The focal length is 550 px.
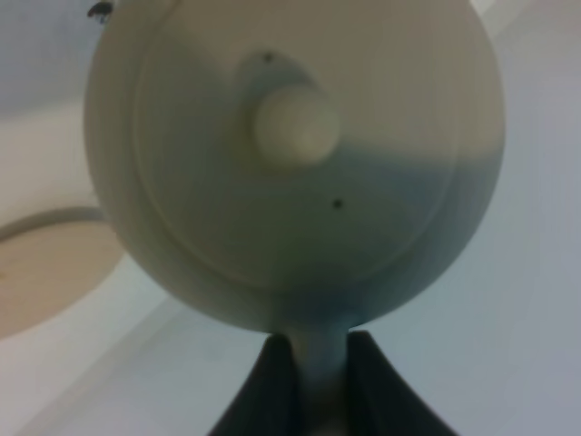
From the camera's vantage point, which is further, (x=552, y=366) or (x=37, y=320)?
(x=552, y=366)

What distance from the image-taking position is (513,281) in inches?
18.68

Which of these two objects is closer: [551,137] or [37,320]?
[37,320]

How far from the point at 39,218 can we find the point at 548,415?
0.41 meters

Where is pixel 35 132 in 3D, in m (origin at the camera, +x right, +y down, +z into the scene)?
(-0.102, -0.035, 0.222)

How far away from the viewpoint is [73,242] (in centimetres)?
29.7

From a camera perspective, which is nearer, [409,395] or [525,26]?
[409,395]

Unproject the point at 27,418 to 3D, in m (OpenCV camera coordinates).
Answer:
(-0.248, 0.186, 0.522)

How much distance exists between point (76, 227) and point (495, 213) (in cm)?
34.8

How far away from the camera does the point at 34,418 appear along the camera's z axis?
1.718 ft

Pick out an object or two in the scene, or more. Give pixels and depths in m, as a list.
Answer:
- handle (317,368): 0.098 m

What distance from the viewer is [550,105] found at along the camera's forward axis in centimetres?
48.2

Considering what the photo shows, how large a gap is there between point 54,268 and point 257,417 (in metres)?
0.25

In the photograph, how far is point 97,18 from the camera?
0.637 feet

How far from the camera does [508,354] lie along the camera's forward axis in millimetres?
470

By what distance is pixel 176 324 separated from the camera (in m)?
0.52

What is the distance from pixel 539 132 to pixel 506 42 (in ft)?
0.28

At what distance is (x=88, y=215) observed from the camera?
29.7cm
